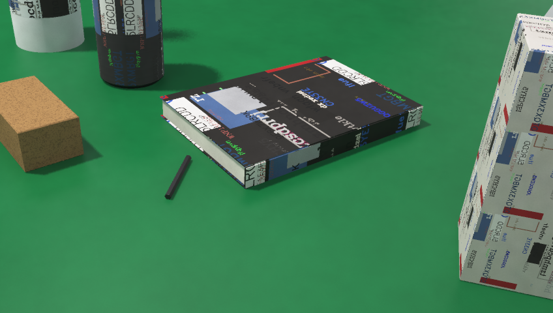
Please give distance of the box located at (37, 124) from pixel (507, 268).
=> 13.9 inches.
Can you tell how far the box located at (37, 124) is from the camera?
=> 17.8 inches.
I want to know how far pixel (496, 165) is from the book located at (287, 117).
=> 8.7 inches.
